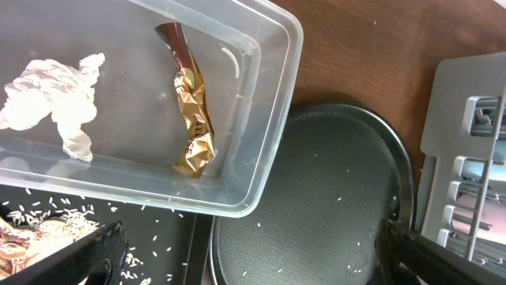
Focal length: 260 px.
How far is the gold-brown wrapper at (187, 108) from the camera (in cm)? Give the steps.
Physical size: about 15.8 cm
Edges: (177, 23), (196, 177)
Apparent size = sqrt((196 - 177)^2 + (177 - 23)^2) = 155 px
Depth = focal length * physical size / apparent size = 260 * 15.8 / 155 = 26.5 cm
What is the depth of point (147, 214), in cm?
29.2
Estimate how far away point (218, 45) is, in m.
0.30
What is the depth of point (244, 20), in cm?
25.8
